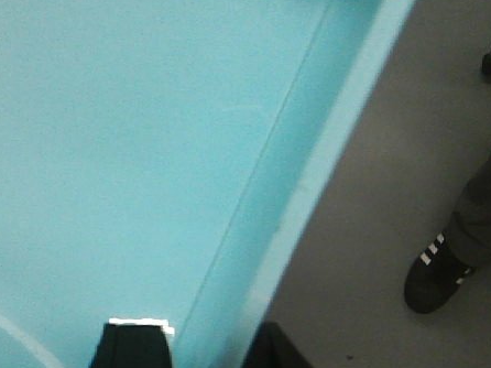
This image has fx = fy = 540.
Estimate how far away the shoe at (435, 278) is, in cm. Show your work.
Real span ≈ 10.2 cm
Endpoints: (416, 260), (452, 293)
Apparent span = √((452 - 416)² + (293 - 260)²) = 49 px
Distance from the camera = focal length × real span / apparent span = 540 × 10.2 / 49 = 112.4 cm
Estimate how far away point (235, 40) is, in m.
0.177
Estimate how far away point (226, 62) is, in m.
0.178
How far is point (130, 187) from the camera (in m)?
0.182
